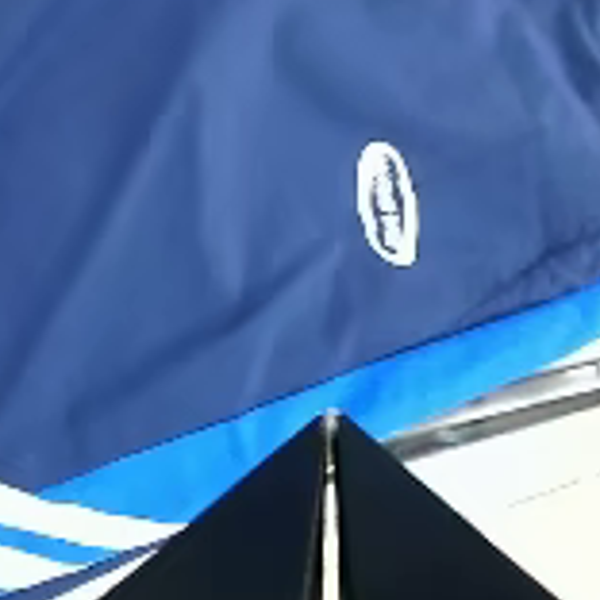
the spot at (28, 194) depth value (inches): 12.0
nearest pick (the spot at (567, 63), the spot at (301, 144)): spot at (301, 144)
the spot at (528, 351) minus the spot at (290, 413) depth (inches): 2.7
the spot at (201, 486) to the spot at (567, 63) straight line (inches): 10.5
